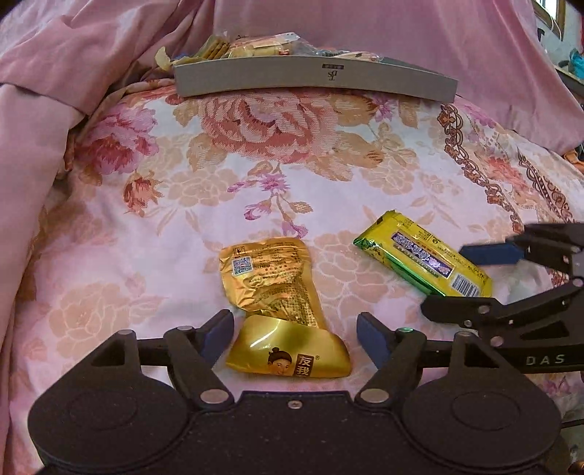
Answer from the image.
Input: How far off is the grey box near x=314, y=78 from whoever took this picture? [inches] Round it.
Output: 10 inches
Input: Identify whichever of the floral bedspread near x=329, y=154 and the gold pouch near x=277, y=303 lies farther from the camera.
Output: The floral bedspread
Input: what is distance of the bed near x=329, y=174 to the camera
[inches] Round it.
Output: 10 inches
